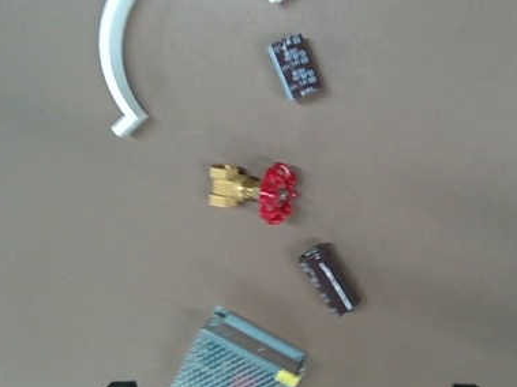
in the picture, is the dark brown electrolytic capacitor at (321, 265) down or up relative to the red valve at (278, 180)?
down
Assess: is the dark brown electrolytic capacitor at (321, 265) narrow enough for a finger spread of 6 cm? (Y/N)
Y.
